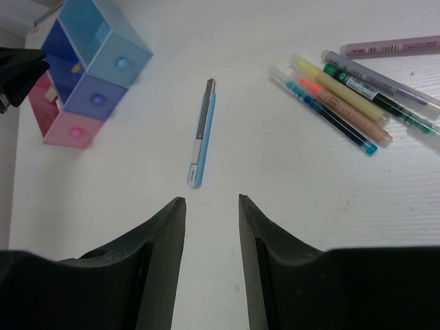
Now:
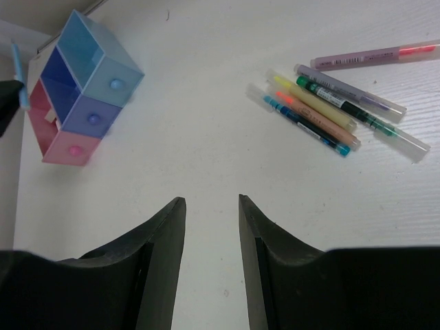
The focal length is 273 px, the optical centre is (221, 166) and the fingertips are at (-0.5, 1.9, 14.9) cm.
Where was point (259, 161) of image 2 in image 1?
[277, 153]
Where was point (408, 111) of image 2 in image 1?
out of view
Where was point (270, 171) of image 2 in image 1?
[289, 164]
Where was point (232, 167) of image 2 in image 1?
[247, 157]
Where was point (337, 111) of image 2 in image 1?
[369, 104]
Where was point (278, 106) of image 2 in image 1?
[302, 94]
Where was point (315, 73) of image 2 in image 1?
[346, 61]
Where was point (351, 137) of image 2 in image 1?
[383, 132]
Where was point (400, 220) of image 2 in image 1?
[431, 223]
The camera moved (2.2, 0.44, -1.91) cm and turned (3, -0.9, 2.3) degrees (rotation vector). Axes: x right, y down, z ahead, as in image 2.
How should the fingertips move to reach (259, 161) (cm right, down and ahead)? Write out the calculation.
In image 1: (277, 153)
Lens distortion: small
Without the rotation = (277, 153) rotated by (-3, 0.9, -2.3) degrees = (281, 165)
Parallax in x = 281 - 259 = 22 px
Pixels from centre = 281 - 221 = 60 px
Depth = (focal length × move right - pixels from centre × move ahead) / parallax = (273 × 2.2 - 60 × (-1.91)) / 22 = (600.6 - (-114.6)) / 22 = 715.2 / 22 = 32.5 cm
Right of the camera = (x - centre x) × depth / focal length = (259 - 221) × 32.5 / 273 = 4.5 cm
Down from the camera = (y - centre y) × depth / focal length = (161 - 166) × 32.5 / 273 = -0.6 cm
From the fingertips = (right, down, depth) - fingertips = (4.5, -0.6, 32.5) - (-0.5, 1.9, 14.9) = (5.0, -2.5, 17.6) cm
Between the fingers? no
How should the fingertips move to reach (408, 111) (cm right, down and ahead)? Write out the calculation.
In image 1: out of view, so can't triangulate
Depth by eye ≈ 24.1 cm
Right of the camera ≈ 16.7 cm
Down from the camera ≈ -5.0 cm
From the fingertips = (right, down, depth) - fingertips = (16.7, -5.0, 24.1) - (-0.5, 1.9, 14.9) = (17.2, -6.9, 9.2) cm
Between the fingers? no
